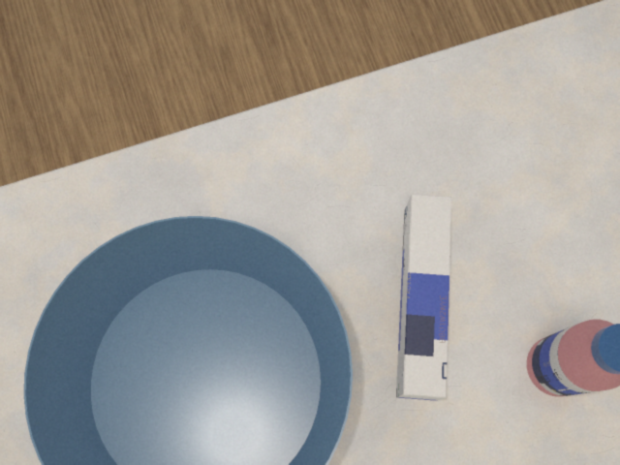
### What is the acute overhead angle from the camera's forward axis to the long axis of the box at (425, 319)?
5°

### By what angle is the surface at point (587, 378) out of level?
68°

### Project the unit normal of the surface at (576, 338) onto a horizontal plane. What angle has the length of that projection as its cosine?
22°

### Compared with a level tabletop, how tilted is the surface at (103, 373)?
0°

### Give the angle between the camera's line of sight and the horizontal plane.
75°

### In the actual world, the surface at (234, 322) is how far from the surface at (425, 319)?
0.15 m

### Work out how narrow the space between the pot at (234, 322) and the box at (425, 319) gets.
0.05 m

